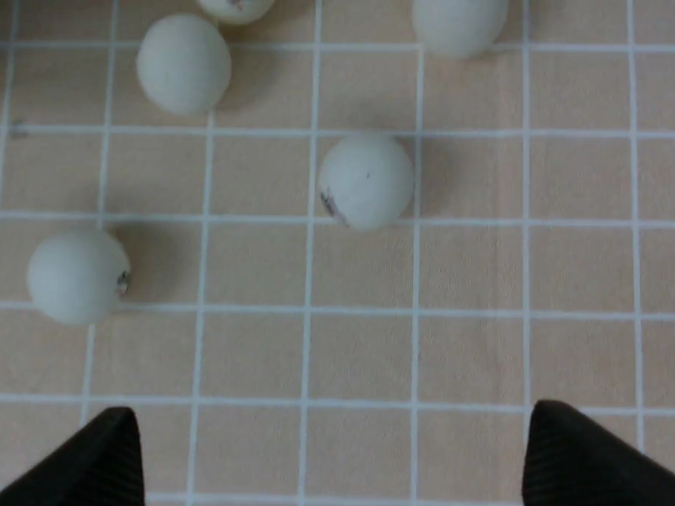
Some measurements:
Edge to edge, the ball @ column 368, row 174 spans 38 millimetres.
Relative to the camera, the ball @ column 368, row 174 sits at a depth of 263 millimetres.
